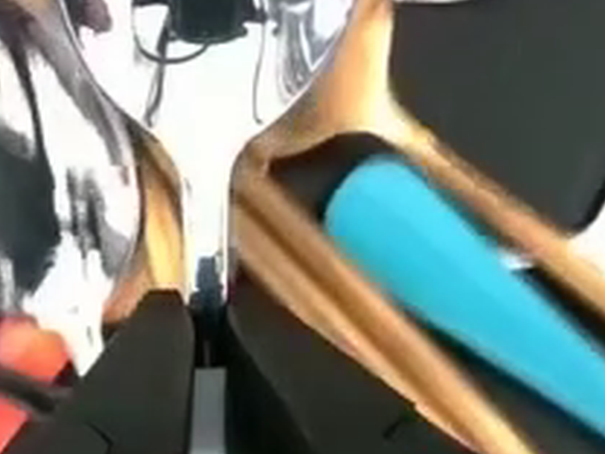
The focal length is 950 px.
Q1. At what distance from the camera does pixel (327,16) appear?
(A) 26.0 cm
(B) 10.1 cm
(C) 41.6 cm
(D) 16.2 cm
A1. B

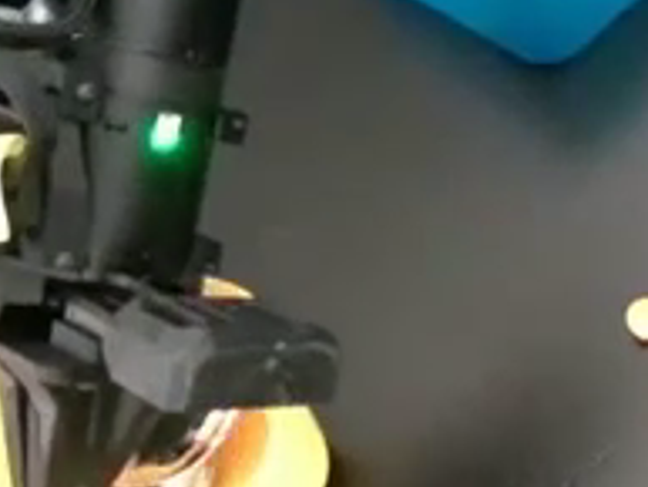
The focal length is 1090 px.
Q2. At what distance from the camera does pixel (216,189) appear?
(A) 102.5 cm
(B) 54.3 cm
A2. B

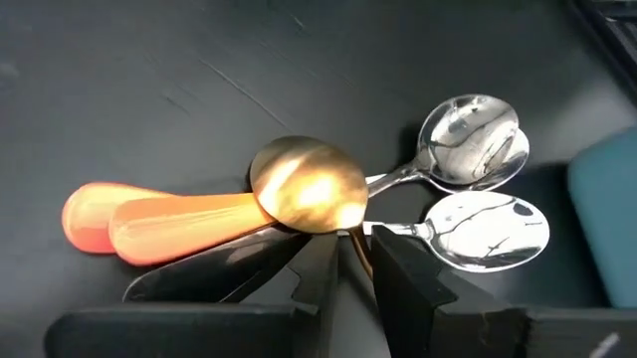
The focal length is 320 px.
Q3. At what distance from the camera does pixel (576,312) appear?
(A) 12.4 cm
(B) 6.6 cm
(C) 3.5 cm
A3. C

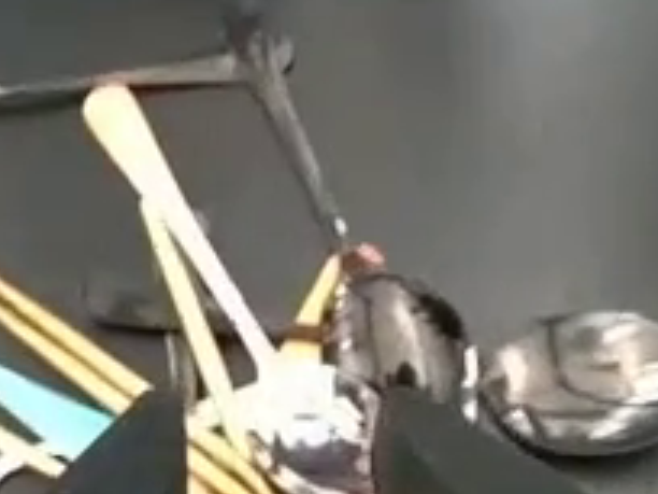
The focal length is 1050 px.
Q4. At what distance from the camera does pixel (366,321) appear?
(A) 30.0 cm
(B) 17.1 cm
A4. A

